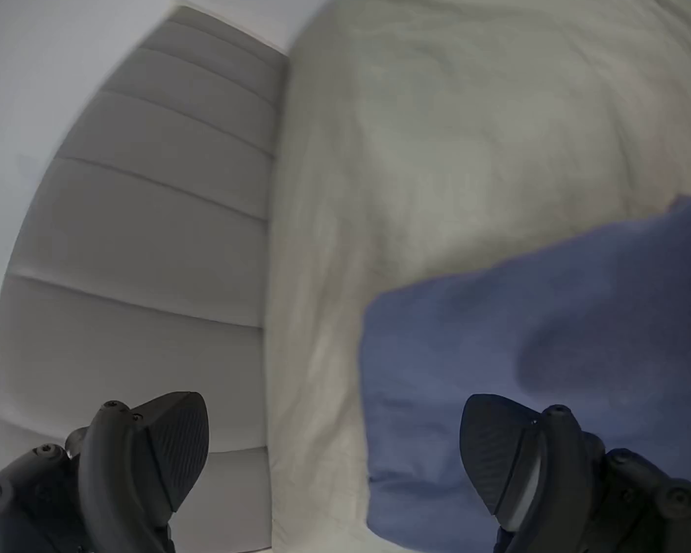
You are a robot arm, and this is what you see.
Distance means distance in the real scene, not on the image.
The vector from point x=406, y=479 to point x=311, y=356 has a length of 15.5 cm.
Taking depth into account, point x=340, y=155 and point x=211, y=49 are 48.3 cm apart.
In camera coordinates, point x=241, y=160 has a depth of 41.8 cm.
Point x=183, y=451 and point x=96, y=342 are 25.0 cm apart.
